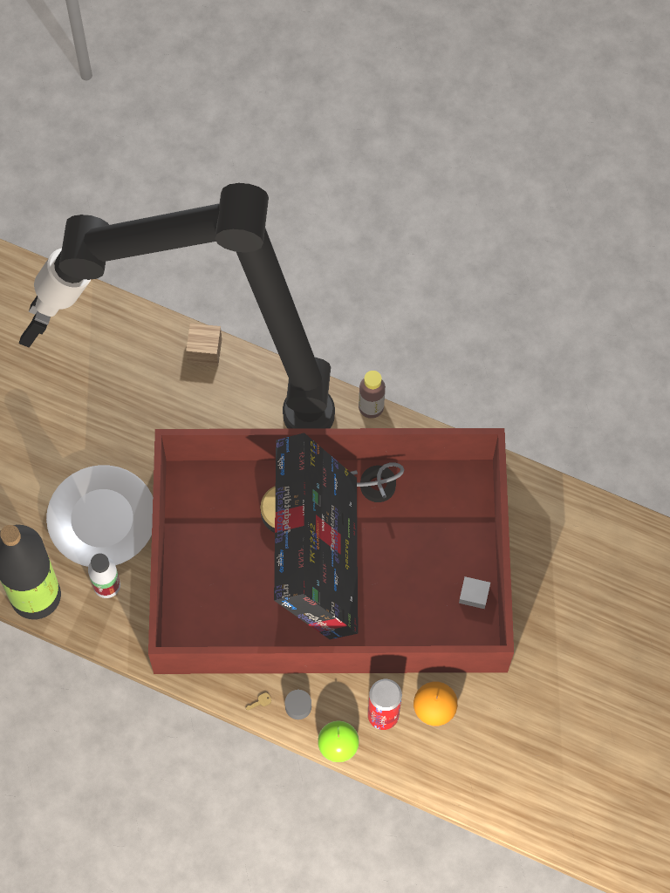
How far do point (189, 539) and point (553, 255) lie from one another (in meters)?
1.50

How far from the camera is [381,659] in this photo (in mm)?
3332

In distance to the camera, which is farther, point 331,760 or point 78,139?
point 78,139

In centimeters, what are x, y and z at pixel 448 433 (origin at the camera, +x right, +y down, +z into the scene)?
(19.5, -2.2, 344.5)

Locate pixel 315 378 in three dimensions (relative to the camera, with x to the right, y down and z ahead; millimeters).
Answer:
(-33, -116, 3399)

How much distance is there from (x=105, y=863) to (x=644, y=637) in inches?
51.39

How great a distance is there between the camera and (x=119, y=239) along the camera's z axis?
9.959 feet

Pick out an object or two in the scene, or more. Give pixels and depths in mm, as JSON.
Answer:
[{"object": "key", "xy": [261, 701], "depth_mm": 3383}, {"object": "cube", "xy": [203, 344], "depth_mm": 3577}]

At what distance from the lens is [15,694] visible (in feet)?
13.88

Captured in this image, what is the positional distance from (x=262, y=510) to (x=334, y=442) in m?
0.17

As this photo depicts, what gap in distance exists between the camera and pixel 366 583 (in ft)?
11.37

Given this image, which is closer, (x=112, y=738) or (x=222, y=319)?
(x=112, y=738)

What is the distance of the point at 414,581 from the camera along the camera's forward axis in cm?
346.7

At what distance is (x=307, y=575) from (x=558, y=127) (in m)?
1.89

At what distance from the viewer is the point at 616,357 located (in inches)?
178.64

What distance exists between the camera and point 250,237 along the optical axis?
2.90 meters

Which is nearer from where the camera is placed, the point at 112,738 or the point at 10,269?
the point at 10,269

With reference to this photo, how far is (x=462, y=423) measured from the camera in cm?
447.3
